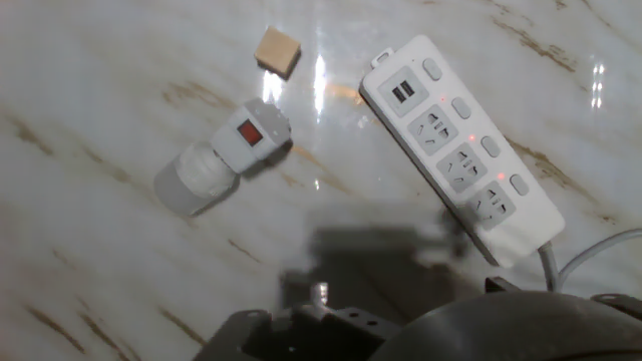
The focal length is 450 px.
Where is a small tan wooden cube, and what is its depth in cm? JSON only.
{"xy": [277, 54], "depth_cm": 38.6}
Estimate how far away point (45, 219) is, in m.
0.422
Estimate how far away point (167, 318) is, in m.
0.433
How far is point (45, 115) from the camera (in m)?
0.415
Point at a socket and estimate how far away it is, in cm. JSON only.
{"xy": [462, 168], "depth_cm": 39.4}
